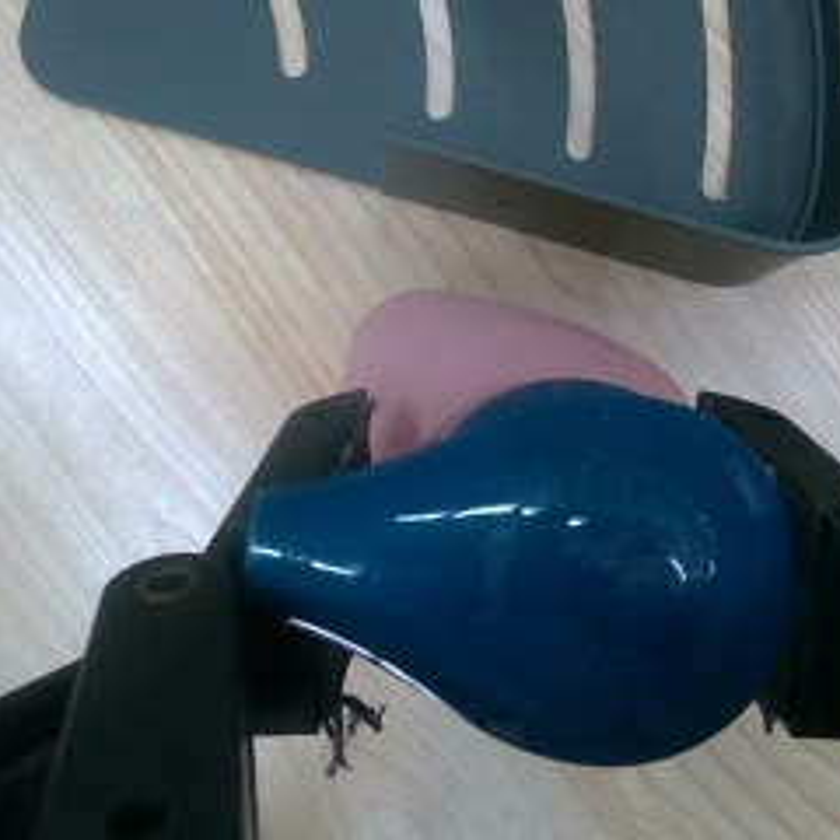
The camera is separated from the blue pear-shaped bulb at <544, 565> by 74 millimeters.
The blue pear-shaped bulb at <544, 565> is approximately 44 millimeters in width.
